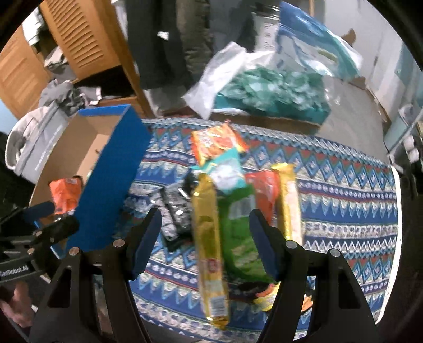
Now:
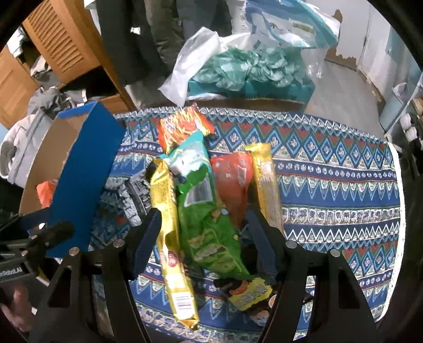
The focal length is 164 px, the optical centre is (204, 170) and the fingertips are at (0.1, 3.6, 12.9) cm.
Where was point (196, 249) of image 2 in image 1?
[237, 257]
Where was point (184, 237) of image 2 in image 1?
[227, 246]
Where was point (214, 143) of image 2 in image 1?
[243, 160]
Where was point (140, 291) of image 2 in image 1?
[166, 297]
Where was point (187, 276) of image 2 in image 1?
[225, 281]
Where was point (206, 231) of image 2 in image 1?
[246, 241]
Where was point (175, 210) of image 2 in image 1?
[219, 222]
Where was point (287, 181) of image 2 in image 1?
[305, 198]
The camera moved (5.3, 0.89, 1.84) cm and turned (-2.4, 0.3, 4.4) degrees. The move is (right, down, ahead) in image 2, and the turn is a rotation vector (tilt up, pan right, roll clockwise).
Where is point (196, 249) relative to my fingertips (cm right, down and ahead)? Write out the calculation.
Match in image 1: (237, 257)
Lens distortion: too large to triangulate
Estimated depth ≈ 15.0 cm
Right of the camera ≈ -0.8 cm
Down from the camera ≈ 7.9 cm
From the fingertips = (right, down, depth) − fingertips = (-0.8, 7.9, 15.0) − (0.1, 3.6, 12.9) = (-0.9, 4.3, 2.1) cm
Between the fingers? no
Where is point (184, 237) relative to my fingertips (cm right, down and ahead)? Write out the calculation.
Match in image 1: (227, 246)
Lens distortion: too large to triangulate
Estimated depth ≈ 15.9 cm
Right of the camera ≈ -2.1 cm
Down from the camera ≈ 6.9 cm
From the fingertips = (right, down, depth) − fingertips = (-2.1, 6.9, 15.9) − (0.1, 3.6, 12.9) = (-2.2, 3.3, 3.0) cm
Between the fingers? no
